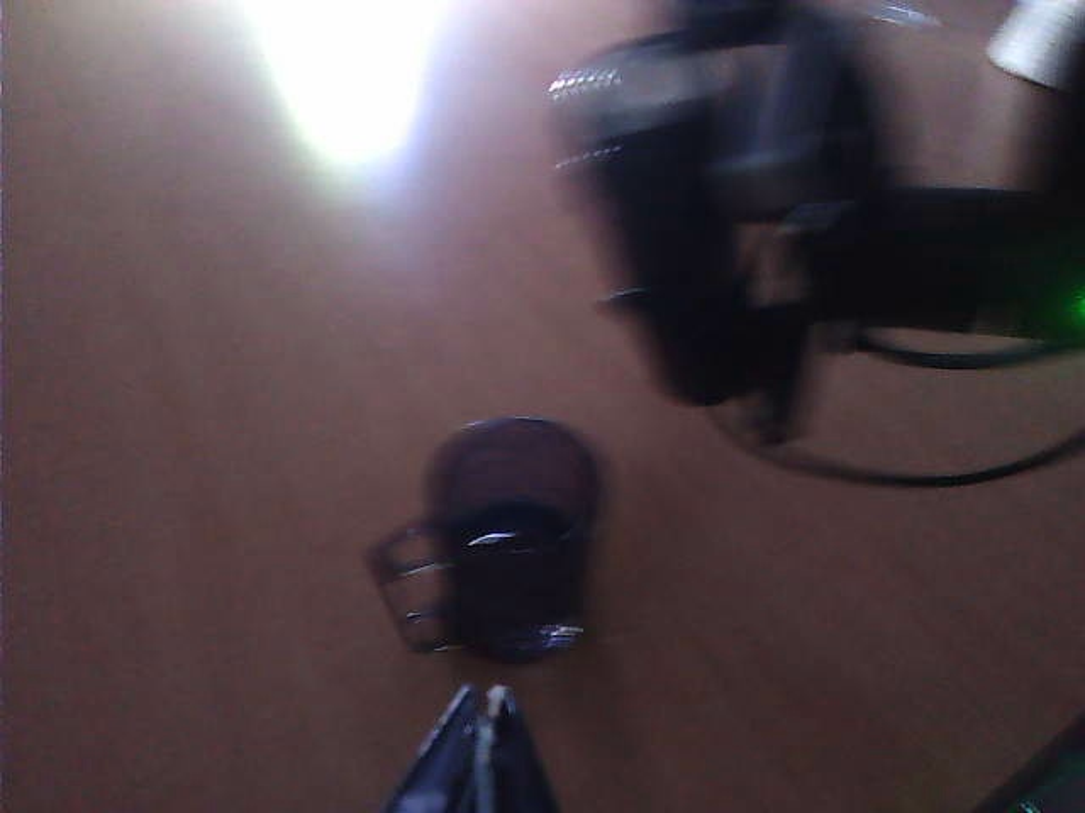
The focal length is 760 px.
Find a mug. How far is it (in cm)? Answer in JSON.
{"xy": [506, 524], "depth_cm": 34.9}
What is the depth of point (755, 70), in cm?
27.4
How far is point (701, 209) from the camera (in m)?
0.28
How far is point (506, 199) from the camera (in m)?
0.65
